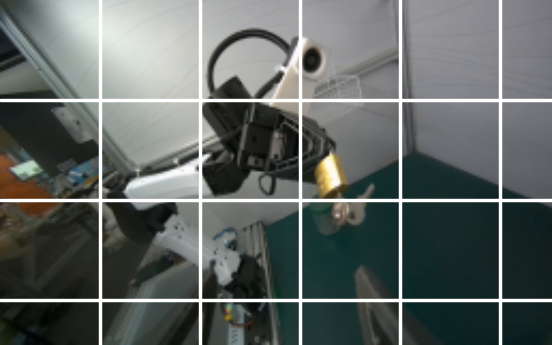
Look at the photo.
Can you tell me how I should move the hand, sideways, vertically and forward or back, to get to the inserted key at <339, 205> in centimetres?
3.6 cm to the right; 0.9 cm up; 4.0 cm forward
